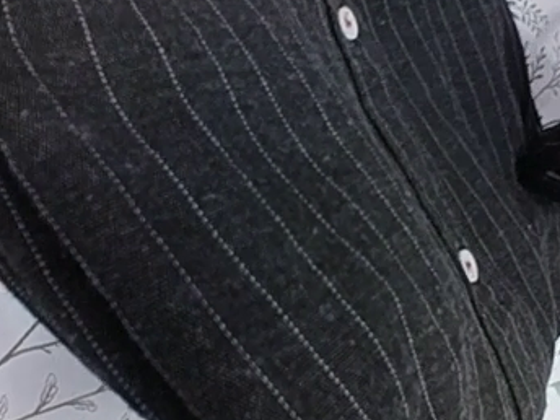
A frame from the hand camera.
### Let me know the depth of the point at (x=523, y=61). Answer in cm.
27.2 centimetres.

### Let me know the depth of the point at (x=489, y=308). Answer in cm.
21.5 centimetres.

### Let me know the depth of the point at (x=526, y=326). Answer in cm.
23.2 centimetres.

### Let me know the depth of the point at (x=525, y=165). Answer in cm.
25.6 centimetres.

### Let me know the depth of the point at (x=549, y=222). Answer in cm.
26.6 centimetres.

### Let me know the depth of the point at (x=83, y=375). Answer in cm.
20.1 centimetres.

